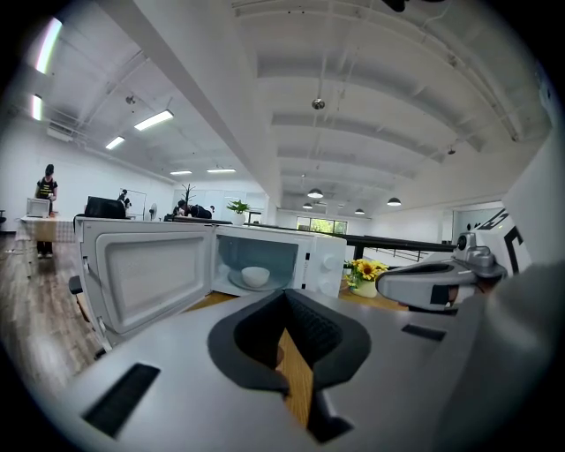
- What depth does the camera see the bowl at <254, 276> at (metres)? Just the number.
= 0.440
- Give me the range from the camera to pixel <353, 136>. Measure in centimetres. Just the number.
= 297.0
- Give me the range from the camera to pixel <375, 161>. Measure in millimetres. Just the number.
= 3793
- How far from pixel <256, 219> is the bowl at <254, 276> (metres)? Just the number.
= 5.021
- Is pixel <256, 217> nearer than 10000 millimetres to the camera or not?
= Yes
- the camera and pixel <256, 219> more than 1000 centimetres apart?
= No
